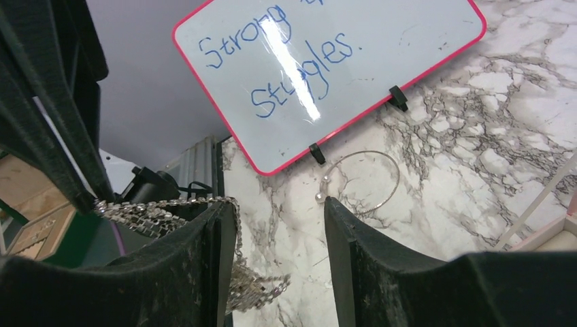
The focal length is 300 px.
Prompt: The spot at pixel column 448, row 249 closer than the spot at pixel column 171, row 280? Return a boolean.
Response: False

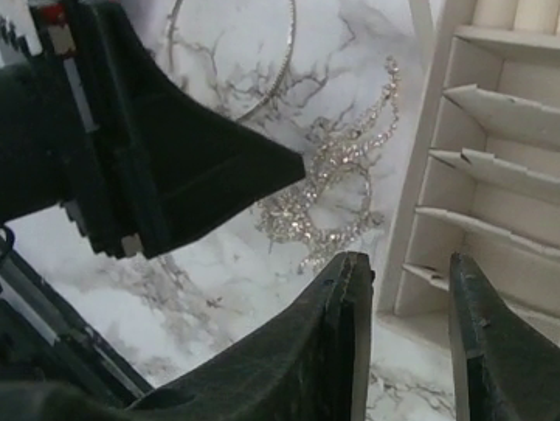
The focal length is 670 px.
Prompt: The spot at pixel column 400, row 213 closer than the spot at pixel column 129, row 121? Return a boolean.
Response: True

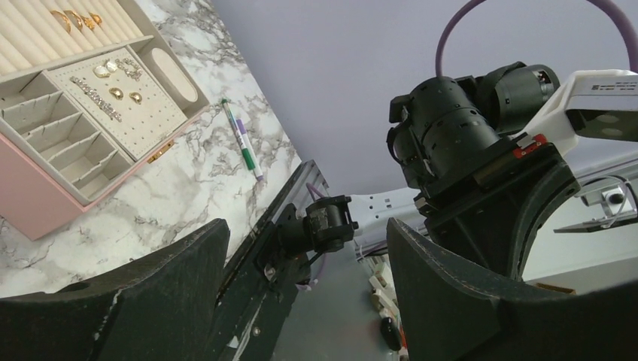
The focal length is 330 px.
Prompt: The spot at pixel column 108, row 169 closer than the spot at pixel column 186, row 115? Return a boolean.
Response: True

